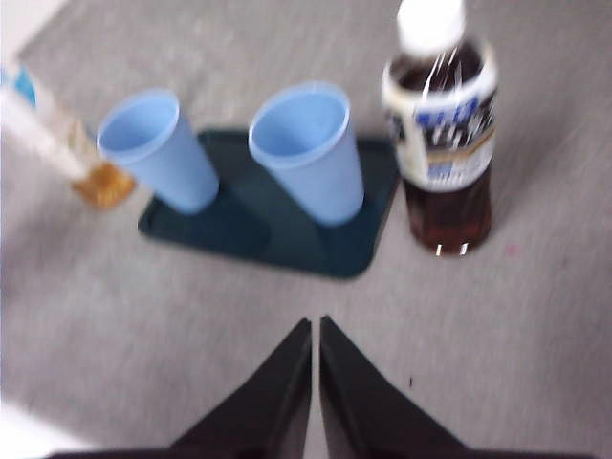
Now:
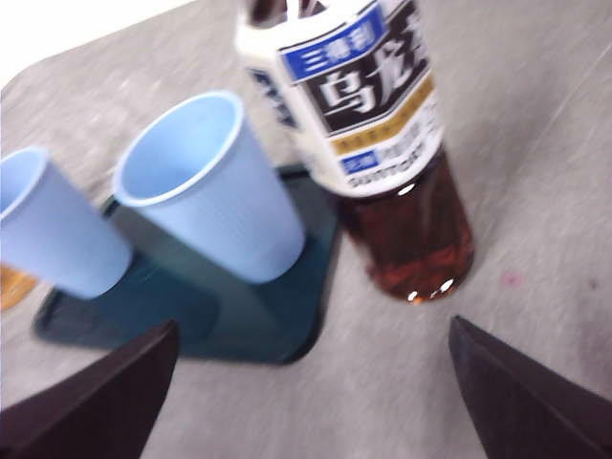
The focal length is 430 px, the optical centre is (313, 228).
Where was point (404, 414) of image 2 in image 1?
[426, 324]
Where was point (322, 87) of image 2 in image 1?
[433, 136]
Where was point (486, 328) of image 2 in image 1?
[488, 278]
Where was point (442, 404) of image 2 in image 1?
[451, 321]
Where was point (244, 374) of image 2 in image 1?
[316, 286]
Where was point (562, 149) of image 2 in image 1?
[566, 165]
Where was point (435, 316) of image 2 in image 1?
[454, 266]
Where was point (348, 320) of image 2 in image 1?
[394, 262]
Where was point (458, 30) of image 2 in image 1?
[509, 44]
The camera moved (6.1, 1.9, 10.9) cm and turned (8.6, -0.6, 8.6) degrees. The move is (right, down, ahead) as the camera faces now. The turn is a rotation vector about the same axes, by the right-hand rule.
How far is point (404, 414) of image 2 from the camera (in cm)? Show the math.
In image 1: (426, 324)
Lens distortion: small
Without the rotation = (426, 324) rotated by (-8.6, 0.6, -8.6) degrees = (455, 375)
Disparity in x = 455 − 404 = 51 px
Pixels from centre = 455 − 313 = 142 px
Depth = (focal length × move right − pixels from centre × move ahead) / disparity = (430 × 6.1 − 142 × 10.9) / 51 = (2623 − 1547.8) / 51 = 1075.2 / 51 = 21.1 cm
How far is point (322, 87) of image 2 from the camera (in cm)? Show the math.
In image 1: (433, 136)
Lens distortion: small
Without the rotation = (433, 136) rotated by (-8.6, 0.6, -8.6) degrees = (425, 185)
Disparity in x = 425 − 322 = 103 px
Pixels from centre = 425 − 313 = 112 px
Depth = (focal length × move right − pixels from centre × move ahead) / disparity = (430 × 6.1 − 112 × 10.9) / 103 = (2623 − 1220.8) / 103 = 1402.2 / 103 = 13.6 cm
